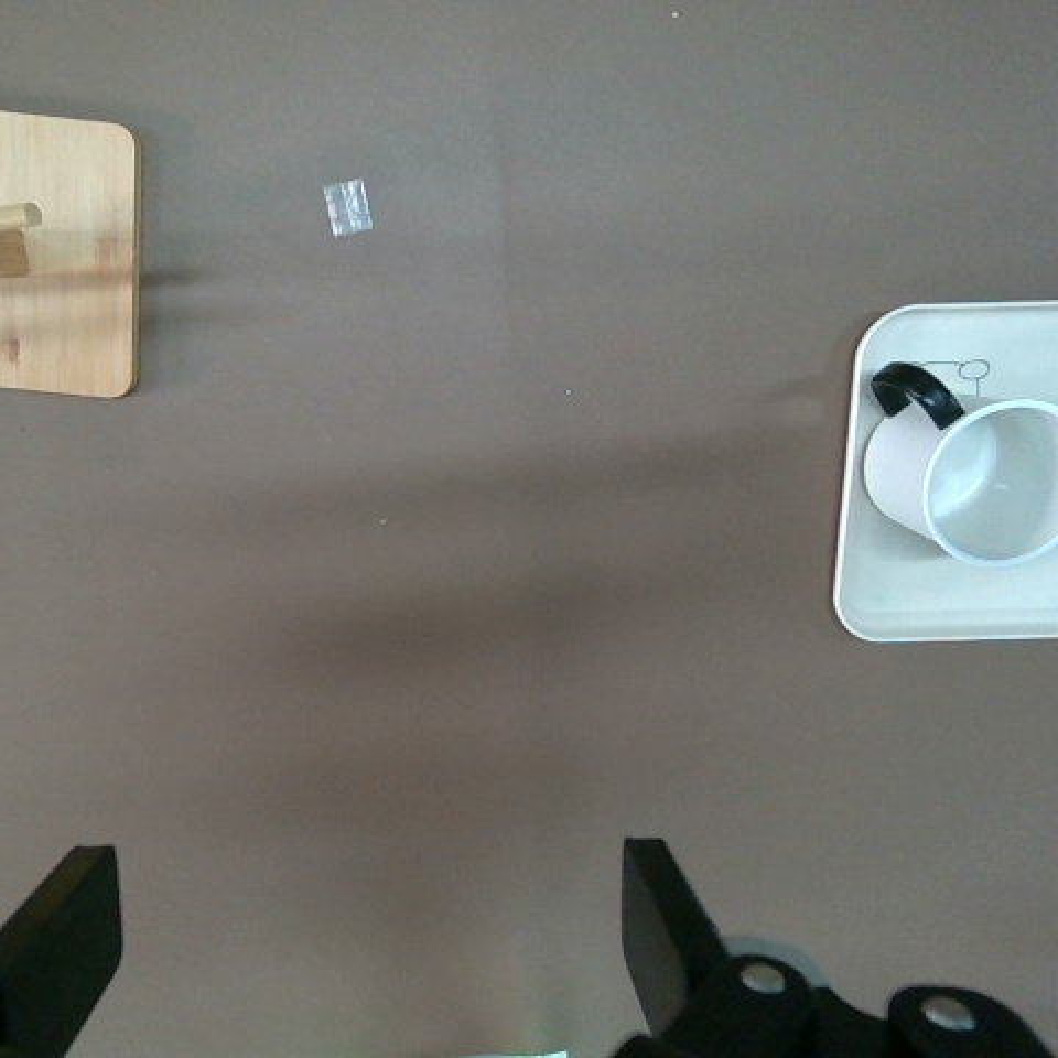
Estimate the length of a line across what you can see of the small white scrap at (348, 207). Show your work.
True size ≈ 3.2 cm
Edges: (342, 181), (354, 234)
Size in the image = √((354 − 342)² + (234 − 181)²) = 54 px
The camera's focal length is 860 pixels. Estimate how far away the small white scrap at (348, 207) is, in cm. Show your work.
Depth = focal length × true size ÷ size in the image = 860 × 3.2 ÷ 54 = 51.0 cm
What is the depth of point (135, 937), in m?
0.639
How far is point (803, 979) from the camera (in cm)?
10.5
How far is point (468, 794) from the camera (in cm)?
60.8
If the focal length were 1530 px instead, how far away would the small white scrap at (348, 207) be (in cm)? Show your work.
Depth = focal length × true size ÷ size in the image = 1530 × 3.2 ÷ 54 = 90.7 cm
